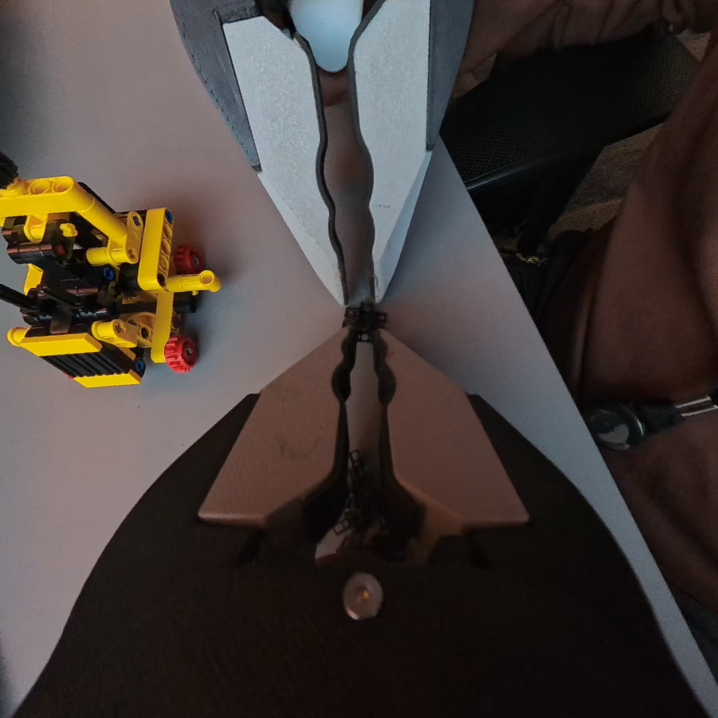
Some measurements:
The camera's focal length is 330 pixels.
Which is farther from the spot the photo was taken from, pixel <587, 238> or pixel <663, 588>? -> Pixel <587, 238>.
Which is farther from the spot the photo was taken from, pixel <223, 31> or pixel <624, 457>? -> Pixel <624, 457>.
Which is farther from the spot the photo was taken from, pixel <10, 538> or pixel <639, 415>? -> Pixel <639, 415>.
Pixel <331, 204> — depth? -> 13.4 centimetres.
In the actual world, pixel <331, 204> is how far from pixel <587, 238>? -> 28.9 centimetres.
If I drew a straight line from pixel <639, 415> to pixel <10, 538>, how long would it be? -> 31.0 centimetres.
